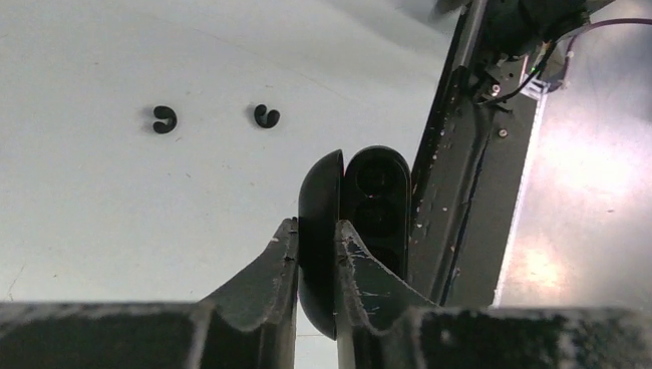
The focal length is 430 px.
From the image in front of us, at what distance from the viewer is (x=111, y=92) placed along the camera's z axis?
1.356 ft

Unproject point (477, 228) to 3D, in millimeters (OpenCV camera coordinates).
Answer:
(174, 50, 496)

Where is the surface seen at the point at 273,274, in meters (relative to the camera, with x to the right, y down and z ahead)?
(-0.012, 0.020, 0.097)

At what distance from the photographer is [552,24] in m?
0.454

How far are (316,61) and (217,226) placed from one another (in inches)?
8.37

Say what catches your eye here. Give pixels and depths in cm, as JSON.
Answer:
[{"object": "case", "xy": [376, 197], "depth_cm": 15.5}]

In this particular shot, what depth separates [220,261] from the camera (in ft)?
1.358

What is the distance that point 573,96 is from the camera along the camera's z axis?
58.4 centimetres

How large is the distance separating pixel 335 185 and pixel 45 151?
1.176 feet

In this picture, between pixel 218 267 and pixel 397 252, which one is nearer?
pixel 397 252

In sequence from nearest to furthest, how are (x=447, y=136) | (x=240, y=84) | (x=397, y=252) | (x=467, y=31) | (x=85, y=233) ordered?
(x=397, y=252) < (x=85, y=233) < (x=240, y=84) < (x=447, y=136) < (x=467, y=31)

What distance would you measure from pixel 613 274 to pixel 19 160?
0.673m

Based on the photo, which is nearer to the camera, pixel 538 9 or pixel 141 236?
pixel 141 236

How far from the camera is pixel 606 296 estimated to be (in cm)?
53.6

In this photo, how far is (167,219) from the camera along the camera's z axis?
1.334 ft

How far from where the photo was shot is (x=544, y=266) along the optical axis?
51.8cm

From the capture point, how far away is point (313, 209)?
13.9cm

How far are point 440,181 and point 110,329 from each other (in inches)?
19.15
